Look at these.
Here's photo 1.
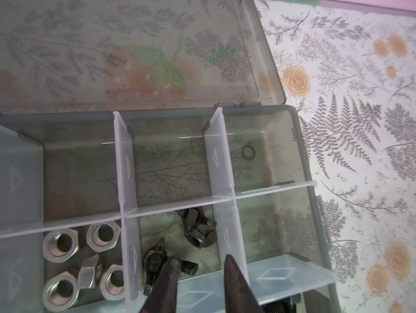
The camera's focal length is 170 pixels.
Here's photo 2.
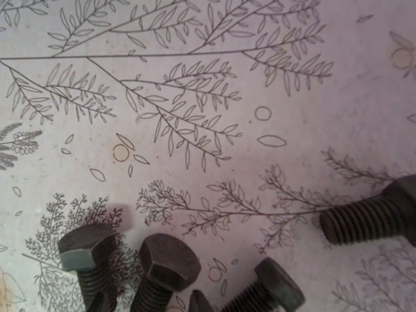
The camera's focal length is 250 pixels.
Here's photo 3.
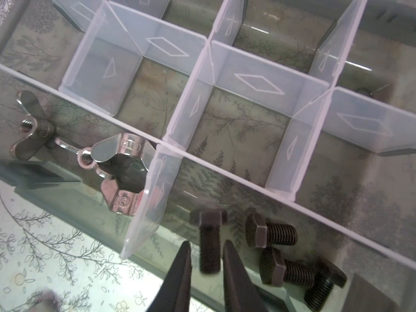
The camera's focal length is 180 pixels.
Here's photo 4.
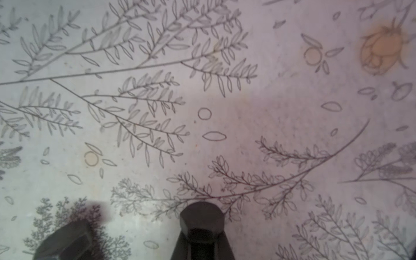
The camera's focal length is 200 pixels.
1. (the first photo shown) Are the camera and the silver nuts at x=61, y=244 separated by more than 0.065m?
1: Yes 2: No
1: Yes
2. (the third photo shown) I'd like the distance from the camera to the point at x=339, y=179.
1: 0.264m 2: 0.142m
2: 0.142m
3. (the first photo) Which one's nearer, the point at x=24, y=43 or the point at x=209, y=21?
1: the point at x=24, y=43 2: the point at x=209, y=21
1: the point at x=24, y=43
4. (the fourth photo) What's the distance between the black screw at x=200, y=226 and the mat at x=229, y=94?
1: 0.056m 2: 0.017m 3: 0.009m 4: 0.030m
1: 0.056m
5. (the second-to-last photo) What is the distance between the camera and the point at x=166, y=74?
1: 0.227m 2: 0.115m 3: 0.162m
3: 0.162m
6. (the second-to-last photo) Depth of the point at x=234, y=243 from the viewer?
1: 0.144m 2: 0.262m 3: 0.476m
1: 0.144m
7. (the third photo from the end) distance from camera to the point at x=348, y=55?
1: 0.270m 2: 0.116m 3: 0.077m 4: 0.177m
2: 0.116m
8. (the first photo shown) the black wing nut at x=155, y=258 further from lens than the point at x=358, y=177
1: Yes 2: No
2: No
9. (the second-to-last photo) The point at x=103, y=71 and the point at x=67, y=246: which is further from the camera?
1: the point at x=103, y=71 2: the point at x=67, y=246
2: the point at x=67, y=246
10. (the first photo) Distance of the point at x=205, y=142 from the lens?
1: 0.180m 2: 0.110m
1: 0.180m
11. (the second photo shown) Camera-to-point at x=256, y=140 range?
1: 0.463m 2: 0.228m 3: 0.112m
3: 0.112m
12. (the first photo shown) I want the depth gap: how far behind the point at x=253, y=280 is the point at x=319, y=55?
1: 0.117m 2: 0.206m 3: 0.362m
1: 0.117m
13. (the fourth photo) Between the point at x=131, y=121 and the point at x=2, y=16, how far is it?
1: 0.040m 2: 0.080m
2: 0.080m
